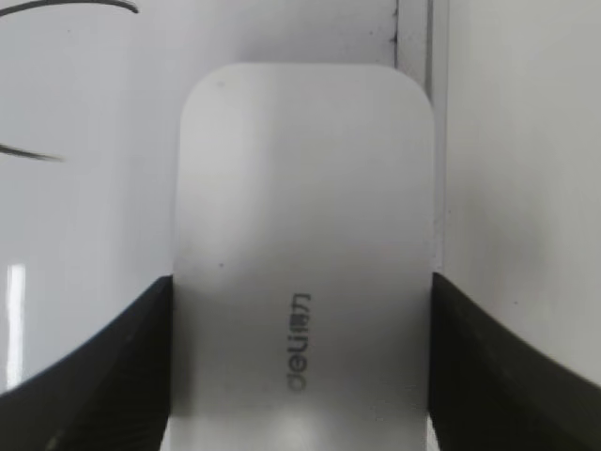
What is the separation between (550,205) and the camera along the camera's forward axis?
167mm

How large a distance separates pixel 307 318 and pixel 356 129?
0.045 m

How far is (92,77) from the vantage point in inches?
6.62

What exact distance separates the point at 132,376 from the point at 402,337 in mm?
57

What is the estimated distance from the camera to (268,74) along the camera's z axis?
10.8 centimetres

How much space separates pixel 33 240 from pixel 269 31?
4.46 inches

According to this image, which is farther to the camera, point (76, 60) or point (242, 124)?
point (76, 60)

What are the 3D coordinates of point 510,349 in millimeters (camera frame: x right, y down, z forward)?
(37, 25, 84)

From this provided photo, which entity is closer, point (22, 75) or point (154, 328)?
point (154, 328)

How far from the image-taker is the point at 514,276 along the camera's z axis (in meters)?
0.167

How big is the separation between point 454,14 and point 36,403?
17.2cm

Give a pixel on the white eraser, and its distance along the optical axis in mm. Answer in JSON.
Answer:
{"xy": [302, 264], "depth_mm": 104}

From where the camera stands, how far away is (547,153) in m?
0.168

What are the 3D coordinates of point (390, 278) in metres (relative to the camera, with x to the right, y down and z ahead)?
(0.020, 0.016, 0.104)

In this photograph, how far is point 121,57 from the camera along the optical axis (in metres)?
0.168

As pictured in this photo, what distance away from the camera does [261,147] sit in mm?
106

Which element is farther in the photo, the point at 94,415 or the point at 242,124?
the point at 242,124

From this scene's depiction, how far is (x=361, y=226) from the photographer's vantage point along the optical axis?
0.104m
